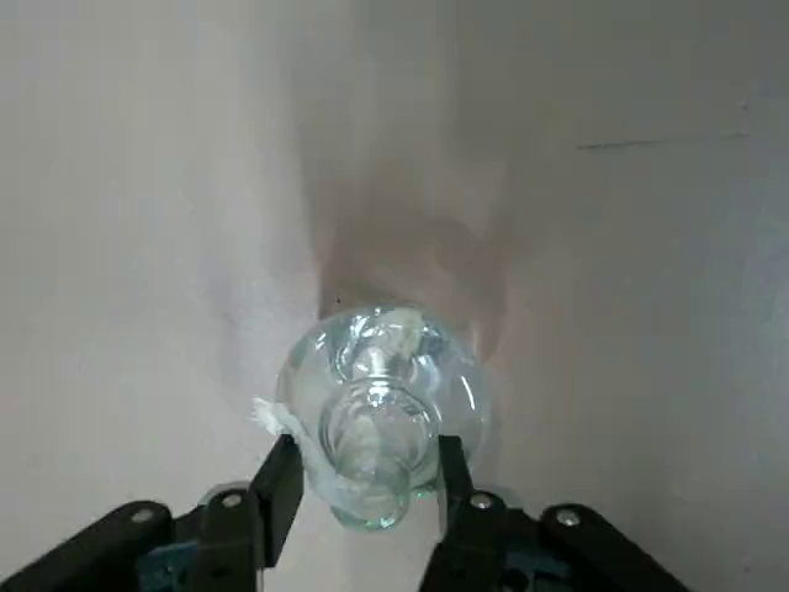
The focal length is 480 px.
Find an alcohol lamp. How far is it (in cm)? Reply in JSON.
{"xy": [379, 415], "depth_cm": 15.8}
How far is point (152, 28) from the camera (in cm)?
17.7
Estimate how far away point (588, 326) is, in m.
0.205
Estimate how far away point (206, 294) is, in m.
0.210
